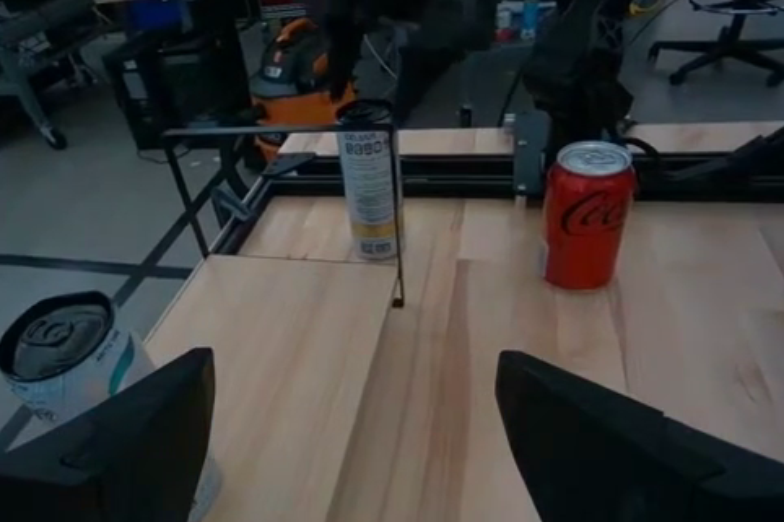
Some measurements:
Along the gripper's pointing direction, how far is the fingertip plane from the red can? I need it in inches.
12.4
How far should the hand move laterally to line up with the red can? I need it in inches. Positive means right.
+7.8
